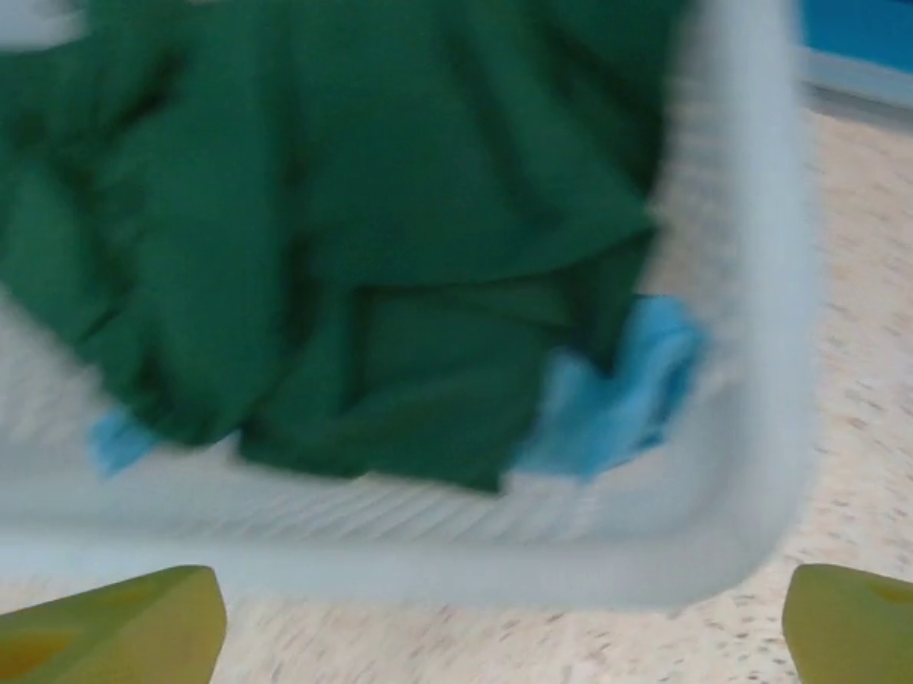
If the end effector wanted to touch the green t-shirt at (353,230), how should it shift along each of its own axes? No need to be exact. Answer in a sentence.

Getting the fingertips onto the green t-shirt at (353,230) requires moving 5 cm left, 2 cm up and 14 cm forward.

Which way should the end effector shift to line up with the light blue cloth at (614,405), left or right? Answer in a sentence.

Compared with the jaws, the light blue cloth at (614,405) is off to the right.

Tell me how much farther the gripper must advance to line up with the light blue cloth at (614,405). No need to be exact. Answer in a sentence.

The approach-axis offset between the TCP and the light blue cloth at (614,405) is 9 cm.

